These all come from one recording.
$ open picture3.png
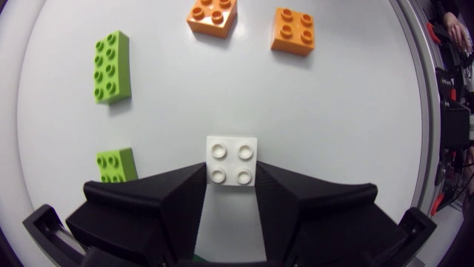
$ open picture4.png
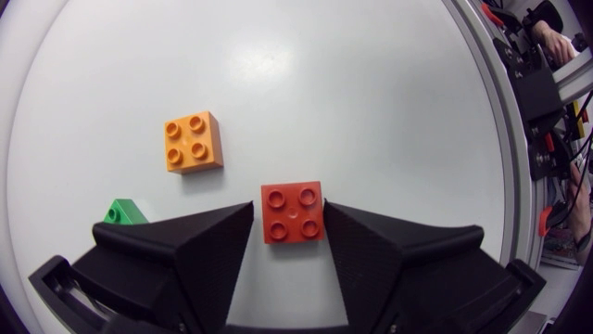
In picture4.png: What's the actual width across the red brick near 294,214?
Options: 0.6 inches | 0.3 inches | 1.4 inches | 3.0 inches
1.4 inches
